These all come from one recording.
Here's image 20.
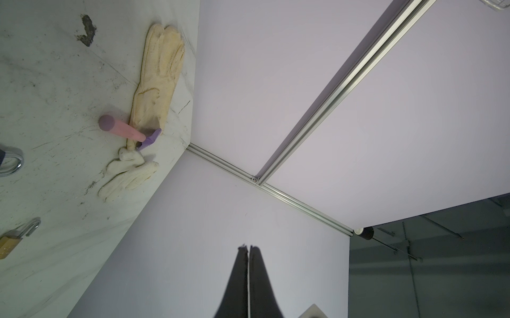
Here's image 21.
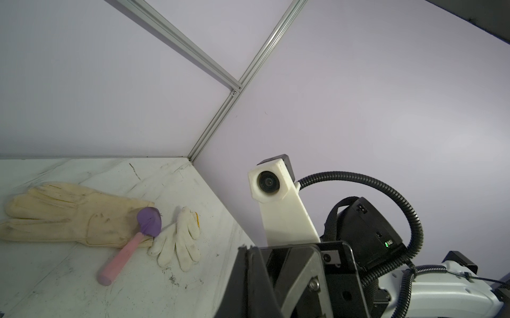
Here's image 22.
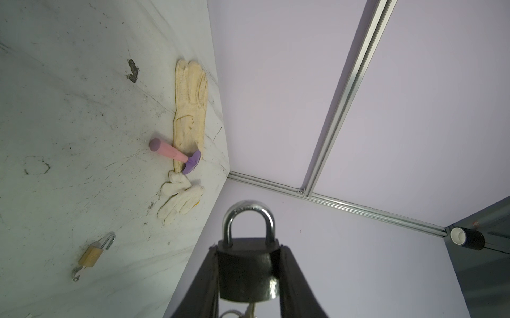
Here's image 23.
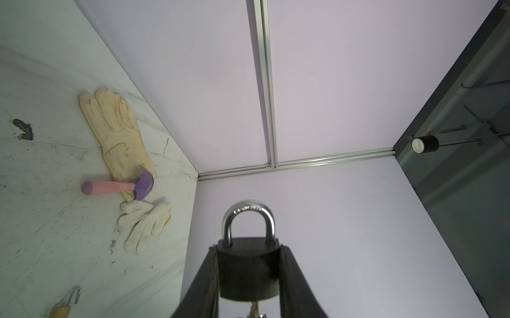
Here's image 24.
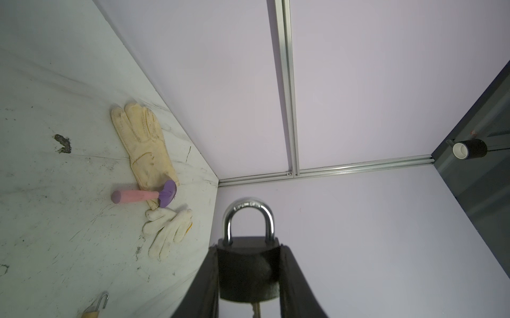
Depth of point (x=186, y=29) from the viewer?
433 millimeters
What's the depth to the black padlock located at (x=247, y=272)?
90 millimeters
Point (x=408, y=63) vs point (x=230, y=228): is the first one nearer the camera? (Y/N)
N
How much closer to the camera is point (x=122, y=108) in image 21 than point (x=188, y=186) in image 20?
314 millimeters
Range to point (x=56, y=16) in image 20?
180 millimeters
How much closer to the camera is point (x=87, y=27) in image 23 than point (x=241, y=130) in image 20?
302 millimeters
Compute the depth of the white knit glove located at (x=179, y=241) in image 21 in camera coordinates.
478 millimeters
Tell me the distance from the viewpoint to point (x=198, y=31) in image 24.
434 millimeters
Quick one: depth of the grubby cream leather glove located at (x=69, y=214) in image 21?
357 millimeters
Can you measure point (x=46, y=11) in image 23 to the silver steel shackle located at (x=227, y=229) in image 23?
503 millimeters
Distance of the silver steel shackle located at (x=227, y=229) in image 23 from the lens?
93 millimeters
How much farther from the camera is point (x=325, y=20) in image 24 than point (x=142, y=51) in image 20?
94 millimeters
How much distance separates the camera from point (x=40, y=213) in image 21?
327 millimeters
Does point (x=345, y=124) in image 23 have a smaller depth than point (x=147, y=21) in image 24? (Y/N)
N
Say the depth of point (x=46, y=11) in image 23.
319 millimeters
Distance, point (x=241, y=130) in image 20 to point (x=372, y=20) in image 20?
469 millimeters
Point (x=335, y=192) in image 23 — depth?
793 millimeters
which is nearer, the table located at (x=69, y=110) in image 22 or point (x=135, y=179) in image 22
the table located at (x=69, y=110) in image 22
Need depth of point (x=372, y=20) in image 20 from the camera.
346 millimeters
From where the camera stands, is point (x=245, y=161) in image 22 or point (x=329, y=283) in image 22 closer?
point (x=329, y=283) in image 22
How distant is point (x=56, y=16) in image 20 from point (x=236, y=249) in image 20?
776 millimeters
